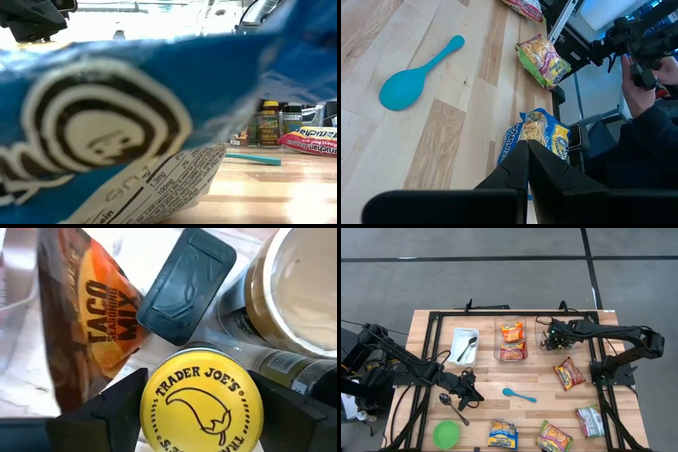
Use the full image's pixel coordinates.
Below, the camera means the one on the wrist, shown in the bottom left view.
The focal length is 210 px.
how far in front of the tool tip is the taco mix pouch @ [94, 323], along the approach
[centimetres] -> 0.9 centimetres
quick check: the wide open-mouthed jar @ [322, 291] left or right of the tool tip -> Right
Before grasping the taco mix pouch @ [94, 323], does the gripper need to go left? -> Yep
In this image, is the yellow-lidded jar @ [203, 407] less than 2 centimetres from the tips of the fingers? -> Nope
